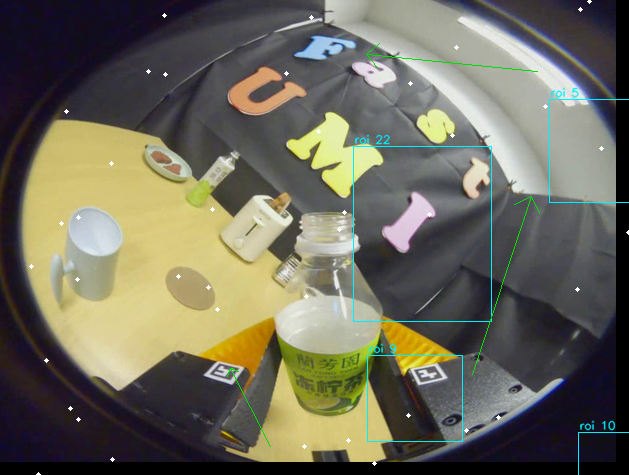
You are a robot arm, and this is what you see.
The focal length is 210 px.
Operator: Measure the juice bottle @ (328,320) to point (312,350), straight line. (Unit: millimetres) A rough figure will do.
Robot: 21 millimeters
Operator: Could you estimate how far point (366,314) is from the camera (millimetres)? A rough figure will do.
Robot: 98 millimeters
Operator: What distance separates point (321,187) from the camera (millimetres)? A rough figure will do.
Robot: 821 millimeters
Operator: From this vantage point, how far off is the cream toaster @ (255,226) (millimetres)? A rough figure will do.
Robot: 511 millimeters
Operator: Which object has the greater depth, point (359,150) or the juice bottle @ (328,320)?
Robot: point (359,150)
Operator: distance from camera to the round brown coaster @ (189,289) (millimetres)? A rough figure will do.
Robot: 322 millimeters
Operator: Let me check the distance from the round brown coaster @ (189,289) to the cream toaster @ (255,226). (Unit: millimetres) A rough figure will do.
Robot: 247 millimeters
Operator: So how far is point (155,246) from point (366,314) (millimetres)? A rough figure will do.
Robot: 408 millimeters
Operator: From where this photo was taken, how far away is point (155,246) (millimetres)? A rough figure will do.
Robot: 326 millimeters
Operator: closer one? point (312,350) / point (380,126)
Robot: point (312,350)
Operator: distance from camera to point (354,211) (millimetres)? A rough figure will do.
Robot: 837 millimeters
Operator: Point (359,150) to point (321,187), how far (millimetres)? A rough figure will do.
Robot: 255 millimeters
